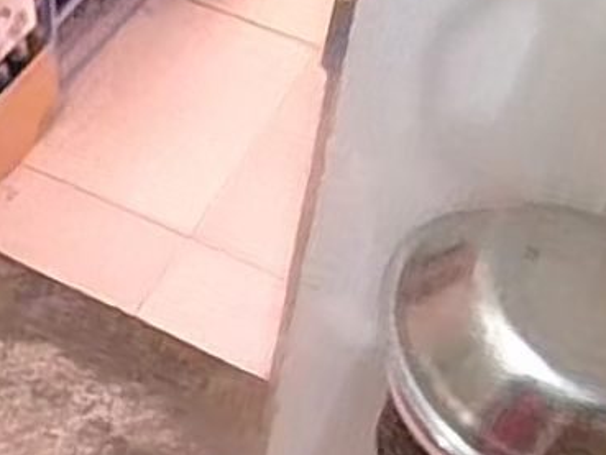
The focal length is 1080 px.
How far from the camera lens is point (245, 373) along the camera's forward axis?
185.1cm

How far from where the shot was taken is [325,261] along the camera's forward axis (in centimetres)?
102.5

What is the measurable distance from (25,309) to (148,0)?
889 millimetres

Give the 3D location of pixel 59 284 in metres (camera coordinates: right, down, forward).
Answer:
(-0.440, 0.105, 1.918)

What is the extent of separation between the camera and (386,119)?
34.92 inches

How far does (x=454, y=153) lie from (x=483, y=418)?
24.4 cm

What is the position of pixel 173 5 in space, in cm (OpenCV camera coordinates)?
(-30.6, -52.3, 250.1)

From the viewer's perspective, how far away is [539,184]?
868 millimetres

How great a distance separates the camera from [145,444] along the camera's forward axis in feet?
5.801

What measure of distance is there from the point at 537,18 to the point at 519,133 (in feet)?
0.359

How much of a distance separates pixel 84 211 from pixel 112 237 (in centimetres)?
8.8

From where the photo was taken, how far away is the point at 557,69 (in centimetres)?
79.2

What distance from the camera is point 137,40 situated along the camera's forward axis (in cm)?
239.0

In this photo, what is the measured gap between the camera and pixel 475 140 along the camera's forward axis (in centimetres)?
87.1

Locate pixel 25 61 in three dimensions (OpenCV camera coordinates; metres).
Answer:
(-0.517, -0.309, 1.951)

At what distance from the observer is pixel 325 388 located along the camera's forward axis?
119.4 cm

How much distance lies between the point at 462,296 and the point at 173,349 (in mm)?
1206

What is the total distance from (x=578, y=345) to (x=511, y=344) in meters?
0.043
